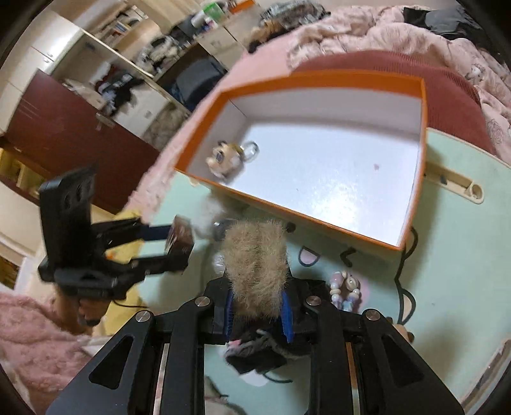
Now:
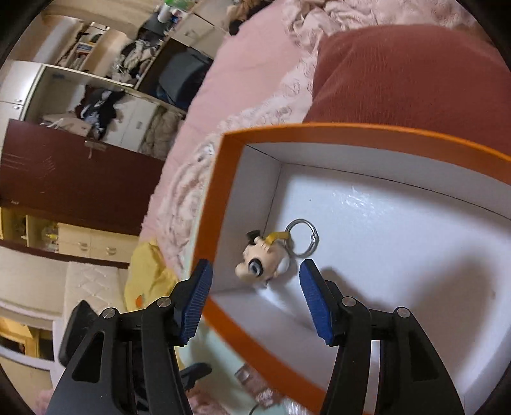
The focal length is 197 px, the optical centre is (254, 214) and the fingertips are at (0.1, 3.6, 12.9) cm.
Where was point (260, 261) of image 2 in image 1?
[223, 152]
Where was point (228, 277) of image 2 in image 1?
[200, 171]
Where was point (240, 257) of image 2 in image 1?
[210, 154]
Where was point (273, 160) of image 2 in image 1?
[243, 115]
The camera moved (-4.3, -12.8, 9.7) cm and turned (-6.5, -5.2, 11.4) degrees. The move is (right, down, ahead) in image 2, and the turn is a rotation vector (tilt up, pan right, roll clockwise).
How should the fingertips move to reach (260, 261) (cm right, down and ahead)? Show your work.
Match in image 1: (223, 152)
Lens distortion: small
With the camera's turn undone = (223, 152) rotated by (6.5, 5.2, -11.4) degrees = (226, 133)
Shift in y = 133 - 261 = -128 px
Pixels from centre = 133 - 214 = -81 px
Depth = (focal length * move down - pixels from centre * move ahead) / shift = (197 * (-12.8) - (-81) * 9.7) / (-128) = (-2521.6 - (-785.7)) / (-128) = -1735.9 / (-128) = 13.6 cm
Right of the camera = (x - centre x) * depth / focal length = (260 - 254) * 13.6 / 197 = 0.4 cm
Down from the camera = (y - centre y) * depth / focal length = (261 - 214) * 13.6 / 197 = 3.2 cm
From the fingertips = (right, down, depth) - fingertips = (0.4, 3.2, 13.6) - (0.1, 3.6, 12.9) = (0.3, -0.4, 0.7) cm
Would the fingertips close on that exact spot? maybe
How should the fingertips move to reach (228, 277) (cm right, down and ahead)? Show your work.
Match in image 1: (200, 171)
Lens distortion: small
With the camera's turn undone = (200, 171) rotated by (6.5, 5.2, -11.4) degrees = (208, 158)
Shift in y = 158 - 277 = -119 px
Pixels from centre = 158 - 214 = -56 px
Depth = (focal length * move down - pixels from centre * move ahead) / shift = (197 * (-12.8) - (-56) * 9.7) / (-119) = (-2521.6 - (-543.2)) / (-119) = -1978.4 / (-119) = 16.6 cm
Right of the camera ~ -2.3 cm
Down from the camera ~ 5.6 cm
From the fingertips = (right, down, depth) - fingertips = (-2.3, 5.6, 16.6) - (0.1, 3.6, 12.9) = (-2.4, 2.0, 3.7) cm
Would the fingertips close on that exact spot? no
